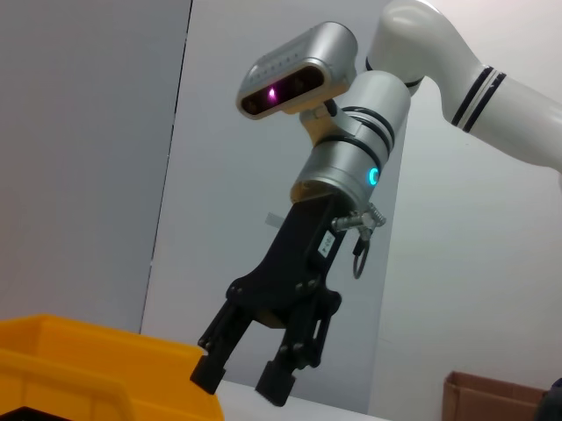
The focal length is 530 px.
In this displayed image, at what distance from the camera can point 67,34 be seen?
2.062 ft

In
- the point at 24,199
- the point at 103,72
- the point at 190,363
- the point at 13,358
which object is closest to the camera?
the point at 13,358

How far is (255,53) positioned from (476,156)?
6.536 ft

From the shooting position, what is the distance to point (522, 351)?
2.59 metres

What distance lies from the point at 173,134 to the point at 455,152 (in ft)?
6.64

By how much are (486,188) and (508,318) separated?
0.64 meters

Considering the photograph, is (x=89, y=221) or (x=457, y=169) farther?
(x=457, y=169)

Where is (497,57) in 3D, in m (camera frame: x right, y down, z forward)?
(1.117, -0.786, 2.716)

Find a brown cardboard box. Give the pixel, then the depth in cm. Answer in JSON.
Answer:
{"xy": [500, 399], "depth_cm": 230.9}

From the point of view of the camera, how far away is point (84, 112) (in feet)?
2.23

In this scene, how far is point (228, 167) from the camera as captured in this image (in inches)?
36.03

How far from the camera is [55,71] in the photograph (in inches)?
24.34

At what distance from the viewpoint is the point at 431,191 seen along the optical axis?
2.62 m

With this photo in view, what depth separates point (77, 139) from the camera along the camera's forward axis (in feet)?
2.21

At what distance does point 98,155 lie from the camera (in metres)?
0.72

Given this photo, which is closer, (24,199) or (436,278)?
(24,199)

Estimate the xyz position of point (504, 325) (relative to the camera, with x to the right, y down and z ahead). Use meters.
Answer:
(1.105, 0.544, 2.604)

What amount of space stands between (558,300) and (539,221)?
0.39m
